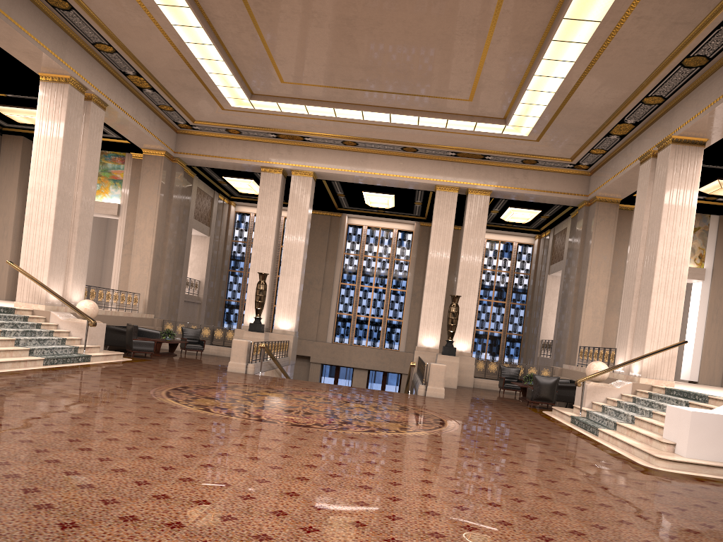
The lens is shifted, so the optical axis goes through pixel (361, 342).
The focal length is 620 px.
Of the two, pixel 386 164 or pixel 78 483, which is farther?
pixel 386 164

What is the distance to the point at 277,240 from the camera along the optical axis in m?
21.0

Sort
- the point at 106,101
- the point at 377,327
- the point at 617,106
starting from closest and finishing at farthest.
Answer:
1. the point at 617,106
2. the point at 106,101
3. the point at 377,327

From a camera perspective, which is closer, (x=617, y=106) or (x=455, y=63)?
(x=455, y=63)

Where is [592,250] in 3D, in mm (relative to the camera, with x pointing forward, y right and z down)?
(19166, 7125, -2820)

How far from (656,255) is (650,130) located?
141 inches

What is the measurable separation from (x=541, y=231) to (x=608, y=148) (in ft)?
29.3

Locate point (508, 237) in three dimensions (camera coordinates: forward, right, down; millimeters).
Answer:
(27224, 6412, -4593)

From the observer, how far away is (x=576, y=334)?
64.1 feet

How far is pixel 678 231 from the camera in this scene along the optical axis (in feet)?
44.1

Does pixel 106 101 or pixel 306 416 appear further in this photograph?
pixel 106 101

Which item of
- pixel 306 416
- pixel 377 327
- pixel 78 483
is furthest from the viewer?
pixel 377 327

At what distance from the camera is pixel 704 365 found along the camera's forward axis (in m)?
19.7

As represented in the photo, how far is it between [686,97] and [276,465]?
12.2 meters

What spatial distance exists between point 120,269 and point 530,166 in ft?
45.4

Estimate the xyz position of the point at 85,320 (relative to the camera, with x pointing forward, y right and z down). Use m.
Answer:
(14.35, -6.36, -0.50)

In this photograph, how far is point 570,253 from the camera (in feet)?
70.7

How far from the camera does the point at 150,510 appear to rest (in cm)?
420

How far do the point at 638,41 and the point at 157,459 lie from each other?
11.3m

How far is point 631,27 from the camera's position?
435 inches

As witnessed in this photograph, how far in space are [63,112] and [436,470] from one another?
1265cm

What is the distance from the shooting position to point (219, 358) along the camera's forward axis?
19.5m

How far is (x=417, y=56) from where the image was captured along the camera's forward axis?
1351cm
